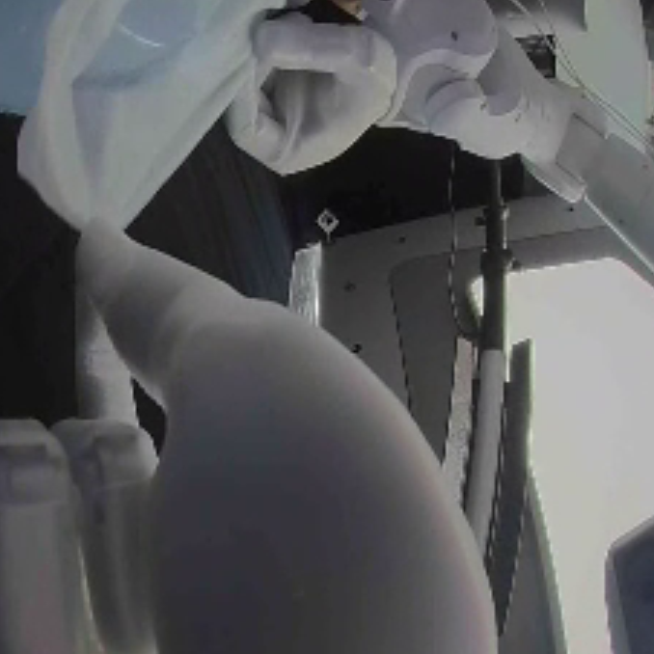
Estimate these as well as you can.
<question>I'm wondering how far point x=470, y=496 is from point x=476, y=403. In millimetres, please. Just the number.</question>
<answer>116</answer>
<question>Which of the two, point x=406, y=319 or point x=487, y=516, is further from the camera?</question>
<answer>point x=406, y=319</answer>
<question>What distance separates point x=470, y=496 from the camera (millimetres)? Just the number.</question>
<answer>553</answer>
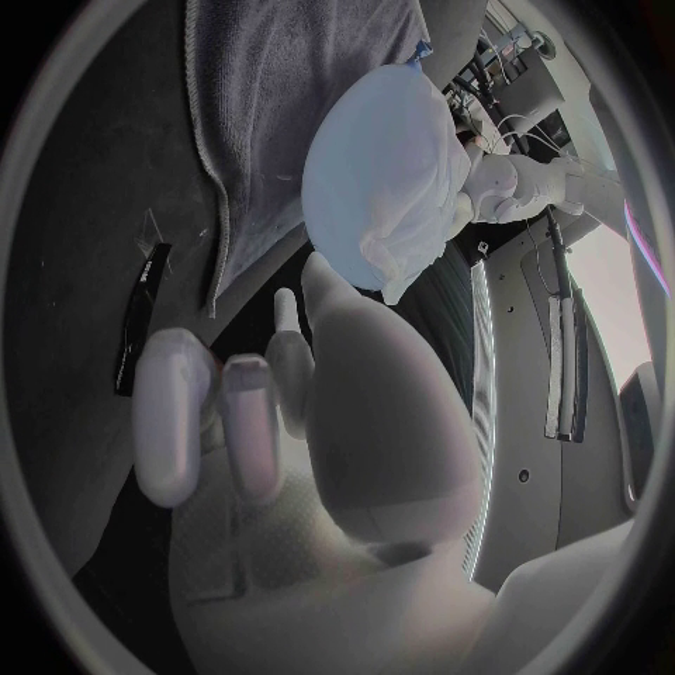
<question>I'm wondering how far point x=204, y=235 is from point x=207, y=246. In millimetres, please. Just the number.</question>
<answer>13</answer>
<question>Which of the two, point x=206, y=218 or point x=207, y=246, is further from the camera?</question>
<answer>point x=207, y=246</answer>
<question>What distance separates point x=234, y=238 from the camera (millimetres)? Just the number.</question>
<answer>150</answer>
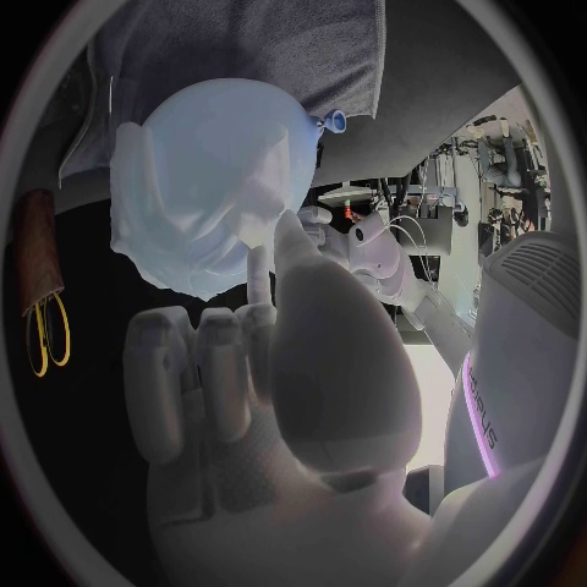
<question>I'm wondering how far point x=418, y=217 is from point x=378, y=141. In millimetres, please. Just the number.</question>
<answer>1046</answer>
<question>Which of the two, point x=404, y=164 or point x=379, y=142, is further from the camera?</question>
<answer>point x=404, y=164</answer>
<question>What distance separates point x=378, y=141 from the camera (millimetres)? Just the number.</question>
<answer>243</answer>
